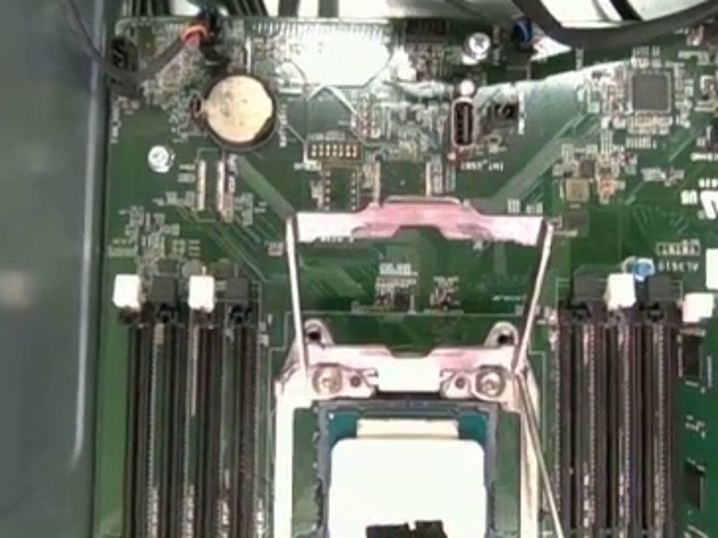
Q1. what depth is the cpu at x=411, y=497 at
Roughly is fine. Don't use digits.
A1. twenty-two centimetres

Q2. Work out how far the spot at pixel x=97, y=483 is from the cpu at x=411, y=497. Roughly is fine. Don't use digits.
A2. nine centimetres

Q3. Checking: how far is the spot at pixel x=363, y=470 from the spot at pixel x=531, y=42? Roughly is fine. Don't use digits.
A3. thirteen centimetres

